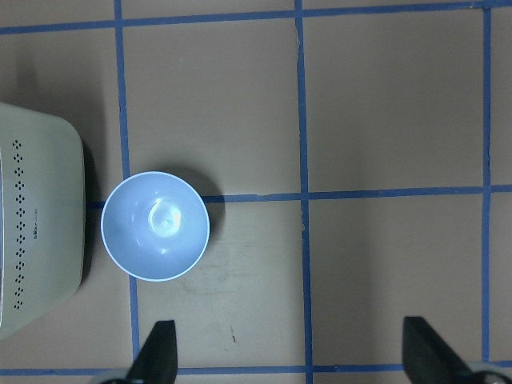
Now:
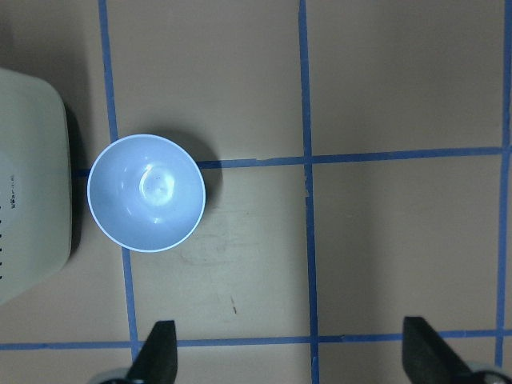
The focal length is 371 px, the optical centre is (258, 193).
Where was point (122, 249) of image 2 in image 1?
[130, 277]
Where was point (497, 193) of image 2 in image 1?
[481, 229]
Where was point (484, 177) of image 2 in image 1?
[468, 214]
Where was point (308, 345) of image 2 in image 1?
[303, 374]
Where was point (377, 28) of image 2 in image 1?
[367, 79]
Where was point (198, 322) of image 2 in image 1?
[199, 349]
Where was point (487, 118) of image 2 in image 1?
[469, 160]
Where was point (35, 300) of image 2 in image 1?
[44, 326]
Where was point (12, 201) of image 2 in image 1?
[35, 232]
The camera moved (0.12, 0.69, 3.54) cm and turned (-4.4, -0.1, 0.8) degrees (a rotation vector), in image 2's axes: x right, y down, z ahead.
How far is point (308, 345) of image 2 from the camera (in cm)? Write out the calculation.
In image 1: (303, 374)
Lens distortion: small
With the camera's turn undone = (303, 374) rotated by (4.4, 0.1, -0.8) degrees = (304, 339)
Parallax in y = 339 - 345 = -6 px, too small to triangulate
Depth ~ 48.9 cm
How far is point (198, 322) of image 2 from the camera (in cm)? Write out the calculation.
In image 1: (199, 349)
Lens distortion: small
With the camera's turn undone = (199, 349) rotated by (4.4, 0.1, -0.8) degrees = (203, 317)
Parallax in x = 203 - 198 = 5 px, too small to triangulate
Depth ~ 49.1 cm
